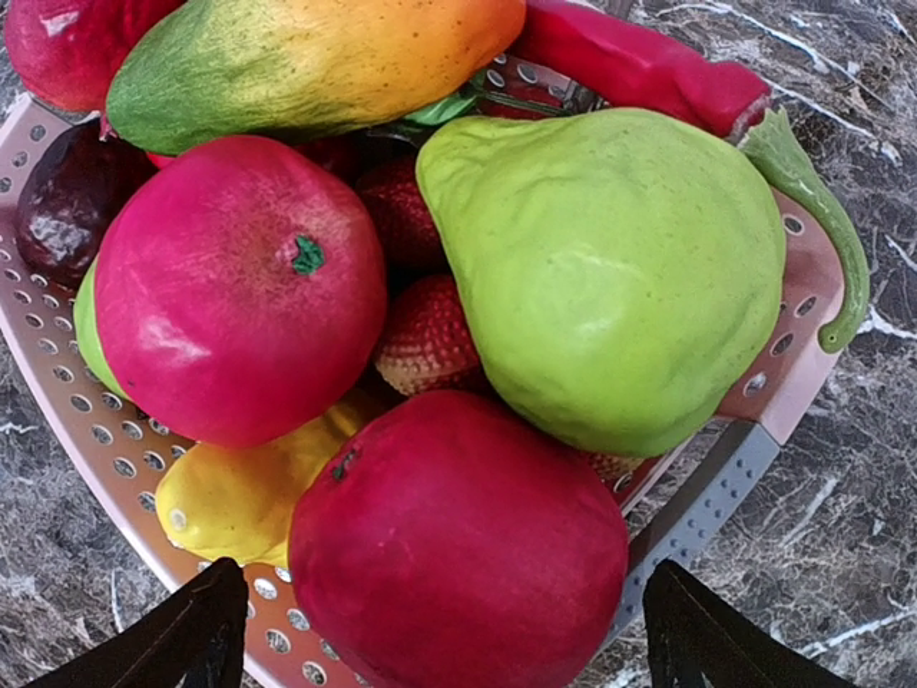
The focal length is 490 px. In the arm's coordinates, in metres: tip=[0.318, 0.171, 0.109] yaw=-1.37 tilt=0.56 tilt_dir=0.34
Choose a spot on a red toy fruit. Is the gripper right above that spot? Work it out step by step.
Red toy fruit: pixel (460, 545)
Going straight down, the gripper lands at: (446, 594)
Offset right in the image ≈ 0.003 m
Offset up in the image ≈ 0.016 m
Image right, in the arm's axes = (cos(yaw), sin(yaw)) = (cos(-1.37), sin(-1.37)) = (0.199, -0.980)
Image up, in the arm's axes = (-sin(yaw), cos(yaw)) = (0.980, 0.199)
Move = offset right * image right + offset up * image up = 0.003 * (0.199, -0.980) + 0.016 * (0.980, 0.199) = (0.016, 0.000) m
New position = tip + move = (0.318, 0.171) + (0.016, 0.000) = (0.334, 0.171) m
Distance to move = sqrt(0.016^2 + 0.000^2) = 0.016 m
Lined up (within 0.02 m)? 0.016 < 0.02, so yes
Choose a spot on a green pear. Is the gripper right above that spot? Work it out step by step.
Green pear: pixel (616, 240)
Going straight down, the gripper lands at: (446, 594)
Offset right in the image ≈ 0.027 m
Offset up in the image ≈ 0.064 m
Image right, in the arm's axes = (cos(yaw), sin(yaw)) = (cos(-1.37), sin(-1.37)) = (0.199, -0.980)
Image up, in the arm's axes = (-sin(yaw), cos(yaw)) = (0.980, 0.199)
Move = offset right * image right + offset up * image up = 0.027 * (0.199, -0.980) + 0.064 * (0.980, 0.199) = (0.068, -0.014) m
New position = tip + move = (0.318, 0.171) + (0.068, -0.014) = (0.386, 0.157) m
Distance to move = sqrt(0.068^2 + (-0.014)^2) = 0.069 m
Lined up (within 0.02 m)? 0.069 >= 0.02, so no
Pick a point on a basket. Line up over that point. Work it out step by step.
Basket: pixel (119, 447)
Going straight down, the gripper lands at: (446, 594)
Offset right in the image ≈ -0.114 m
Offset up in the image ≈ 0.022 m
Image right, in the arm's axes = (cos(yaw), sin(yaw)) = (cos(-1.37), sin(-1.37)) = (0.199, -0.980)
Image up, in the arm's axes = (-sin(yaw), cos(yaw)) = (0.980, 0.199)
Move = offset right * image right + offset up * image up = -0.114 * (0.199, -0.980) + 0.022 * (0.980, 0.199) = (-0.001, 0.116) m
New position = tip + move = (0.318, 0.171) + (-0.001, 0.116) = (0.317, 0.287) m
Distance to move = sqrt((-0.001)^2 + 0.116^2) = 0.116 m
Already lined up (within 0.02 m)? 0.116 >= 0.02, so no
